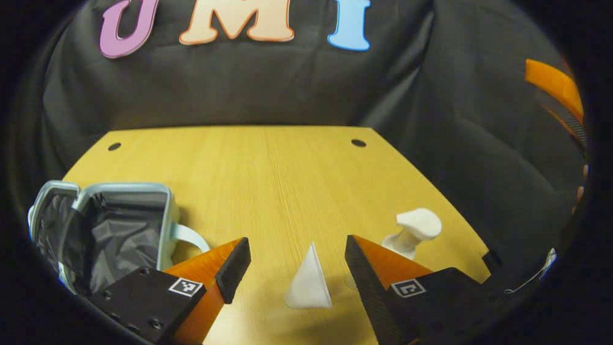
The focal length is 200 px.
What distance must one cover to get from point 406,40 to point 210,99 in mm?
774

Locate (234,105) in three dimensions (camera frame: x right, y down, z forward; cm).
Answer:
(-22.7, -24.0, 55.3)

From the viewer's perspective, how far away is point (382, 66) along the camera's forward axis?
1.916 ft

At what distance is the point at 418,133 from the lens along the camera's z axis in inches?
28.50

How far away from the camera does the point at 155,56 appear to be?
341 mm

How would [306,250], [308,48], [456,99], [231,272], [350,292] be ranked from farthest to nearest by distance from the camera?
1. [456,99]
2. [308,48]
3. [306,250]
4. [350,292]
5. [231,272]

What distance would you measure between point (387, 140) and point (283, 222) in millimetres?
725

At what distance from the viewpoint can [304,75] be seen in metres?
0.546

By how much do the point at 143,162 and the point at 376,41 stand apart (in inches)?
33.87

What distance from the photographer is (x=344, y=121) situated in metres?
0.712

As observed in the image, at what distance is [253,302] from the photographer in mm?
193

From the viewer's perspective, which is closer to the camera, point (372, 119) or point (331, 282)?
point (331, 282)

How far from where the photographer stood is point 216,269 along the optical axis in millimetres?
90

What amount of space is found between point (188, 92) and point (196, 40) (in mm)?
191

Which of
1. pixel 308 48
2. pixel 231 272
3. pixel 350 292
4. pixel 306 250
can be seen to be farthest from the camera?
pixel 308 48

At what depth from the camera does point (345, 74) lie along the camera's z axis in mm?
578

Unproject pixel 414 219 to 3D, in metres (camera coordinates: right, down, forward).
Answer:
(0.088, 0.044, 0.138)

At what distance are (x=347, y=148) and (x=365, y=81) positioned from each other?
1.014 feet

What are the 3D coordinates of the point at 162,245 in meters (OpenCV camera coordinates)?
(-0.176, 0.108, 0.177)

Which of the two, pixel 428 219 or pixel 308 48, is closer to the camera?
pixel 428 219

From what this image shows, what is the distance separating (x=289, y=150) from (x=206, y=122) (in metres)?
0.313

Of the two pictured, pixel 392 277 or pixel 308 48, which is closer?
pixel 392 277

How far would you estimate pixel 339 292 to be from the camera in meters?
0.220
